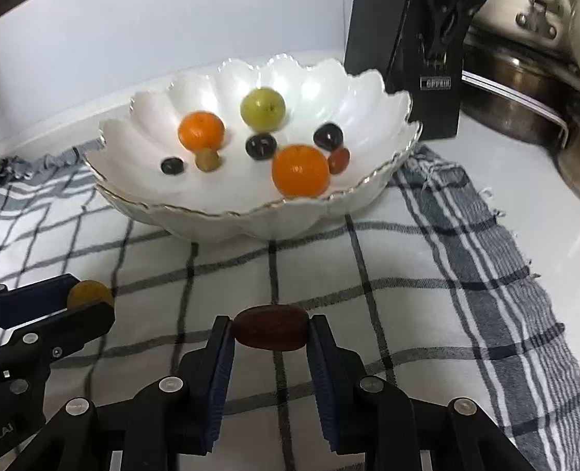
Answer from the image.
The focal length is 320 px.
[INFO] camera depth of the point at (211, 18): 33.9 cm.
[INFO] the point at (408, 201) observed depth: 25.7 cm.
[INFO] depth at the point at (336, 66): 32.3 cm.
